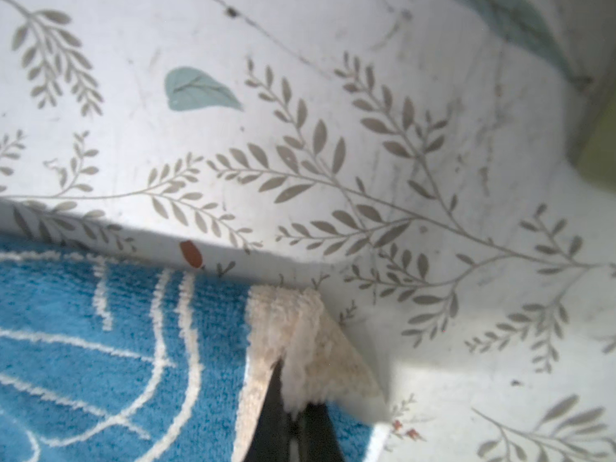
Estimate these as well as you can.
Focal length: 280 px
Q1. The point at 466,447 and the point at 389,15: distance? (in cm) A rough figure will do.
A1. Roughly 14 cm in a straight line.

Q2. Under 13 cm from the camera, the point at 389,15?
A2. yes

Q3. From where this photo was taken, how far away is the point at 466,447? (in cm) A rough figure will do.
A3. 11 cm or so.

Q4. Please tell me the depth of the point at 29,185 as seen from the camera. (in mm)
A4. Around 90 mm.

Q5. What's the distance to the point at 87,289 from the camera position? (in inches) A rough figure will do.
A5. It's roughly 4 in from the lens.

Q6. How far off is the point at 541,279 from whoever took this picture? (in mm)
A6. The camera is 87 mm from the point at 541,279.

